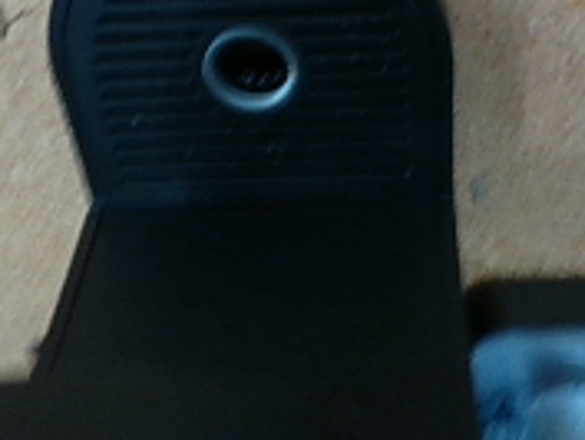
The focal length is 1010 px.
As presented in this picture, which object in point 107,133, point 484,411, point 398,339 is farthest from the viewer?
point 484,411

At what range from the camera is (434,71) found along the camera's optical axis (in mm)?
292

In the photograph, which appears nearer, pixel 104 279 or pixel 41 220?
pixel 104 279

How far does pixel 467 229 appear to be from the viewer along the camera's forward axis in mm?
371

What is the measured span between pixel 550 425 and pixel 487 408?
0.072 ft

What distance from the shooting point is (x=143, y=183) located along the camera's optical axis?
0.33m

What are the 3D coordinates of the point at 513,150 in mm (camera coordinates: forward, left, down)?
(345, -76, -24)

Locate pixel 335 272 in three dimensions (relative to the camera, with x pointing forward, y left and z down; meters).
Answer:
(0.297, -0.013, 0.015)

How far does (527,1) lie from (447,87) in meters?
0.04

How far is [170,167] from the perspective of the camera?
0.32 meters

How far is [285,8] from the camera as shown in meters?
0.28

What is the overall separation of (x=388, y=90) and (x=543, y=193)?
91 mm

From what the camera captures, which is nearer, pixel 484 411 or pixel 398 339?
pixel 398 339

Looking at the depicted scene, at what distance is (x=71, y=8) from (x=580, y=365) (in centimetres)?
21.3

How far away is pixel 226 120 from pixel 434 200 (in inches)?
2.79

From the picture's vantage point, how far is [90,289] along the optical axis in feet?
0.99

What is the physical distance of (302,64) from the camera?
293 millimetres

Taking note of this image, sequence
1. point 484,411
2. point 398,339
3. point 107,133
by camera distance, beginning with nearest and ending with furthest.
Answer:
point 398,339, point 107,133, point 484,411

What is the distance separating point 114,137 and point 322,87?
6.7cm

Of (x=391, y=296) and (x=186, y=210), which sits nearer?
(x=391, y=296)

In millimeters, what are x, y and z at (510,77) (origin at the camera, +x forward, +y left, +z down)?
(326, -71, -46)

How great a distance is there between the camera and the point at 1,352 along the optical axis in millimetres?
433

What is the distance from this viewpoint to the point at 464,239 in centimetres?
37.5
